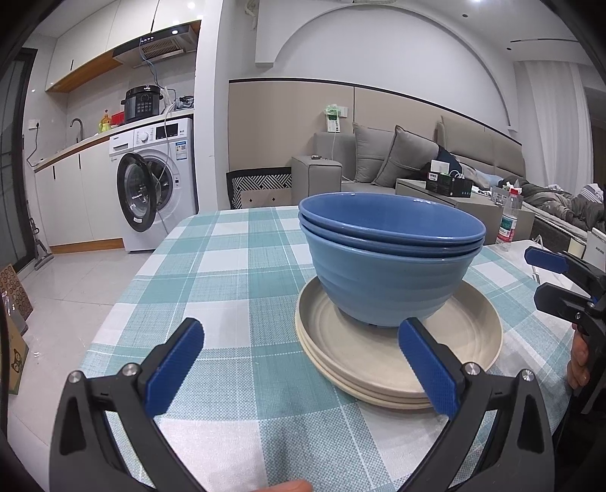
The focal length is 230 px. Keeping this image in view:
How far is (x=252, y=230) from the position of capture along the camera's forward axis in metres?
0.473

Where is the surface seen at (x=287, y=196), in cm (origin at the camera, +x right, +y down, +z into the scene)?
(-11.8, -46.5, 193.1)

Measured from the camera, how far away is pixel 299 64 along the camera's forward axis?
4.840 ft

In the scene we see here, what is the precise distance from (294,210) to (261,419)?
52.4 cm

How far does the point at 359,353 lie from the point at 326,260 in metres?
0.083

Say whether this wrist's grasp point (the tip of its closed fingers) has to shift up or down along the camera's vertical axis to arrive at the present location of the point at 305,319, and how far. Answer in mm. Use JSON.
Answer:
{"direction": "down", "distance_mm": 23}

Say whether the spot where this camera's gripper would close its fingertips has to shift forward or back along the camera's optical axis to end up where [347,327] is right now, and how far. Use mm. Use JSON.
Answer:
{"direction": "forward", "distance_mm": 66}

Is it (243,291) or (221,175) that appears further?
(221,175)

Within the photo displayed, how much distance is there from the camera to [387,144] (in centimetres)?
152.4

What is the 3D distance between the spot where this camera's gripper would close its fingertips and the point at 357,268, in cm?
4.4

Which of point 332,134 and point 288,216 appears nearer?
point 288,216

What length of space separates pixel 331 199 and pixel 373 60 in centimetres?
216.9

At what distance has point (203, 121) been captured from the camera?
112.5 cm

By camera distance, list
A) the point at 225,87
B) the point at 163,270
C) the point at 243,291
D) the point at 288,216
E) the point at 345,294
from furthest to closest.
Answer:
1. the point at 225,87
2. the point at 288,216
3. the point at 163,270
4. the point at 243,291
5. the point at 345,294

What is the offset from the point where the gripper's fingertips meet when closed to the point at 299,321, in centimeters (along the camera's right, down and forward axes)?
(-0.1, 1.9, 4.2)

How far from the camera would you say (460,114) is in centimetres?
174.1

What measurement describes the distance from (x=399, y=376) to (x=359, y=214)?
175mm

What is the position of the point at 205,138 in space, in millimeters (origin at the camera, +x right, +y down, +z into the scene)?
(-565, -665, 1173)

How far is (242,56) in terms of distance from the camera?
1378 mm

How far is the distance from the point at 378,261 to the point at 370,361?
0.290ft

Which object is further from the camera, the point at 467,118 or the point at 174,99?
the point at 467,118

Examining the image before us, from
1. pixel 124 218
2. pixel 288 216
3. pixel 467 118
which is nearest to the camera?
pixel 288 216

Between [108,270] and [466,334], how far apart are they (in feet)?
5.619

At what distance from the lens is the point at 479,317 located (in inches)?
7.14

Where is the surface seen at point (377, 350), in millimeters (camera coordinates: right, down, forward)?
(63, 82, 174)

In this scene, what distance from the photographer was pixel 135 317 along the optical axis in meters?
0.216

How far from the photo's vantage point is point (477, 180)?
4.090 ft
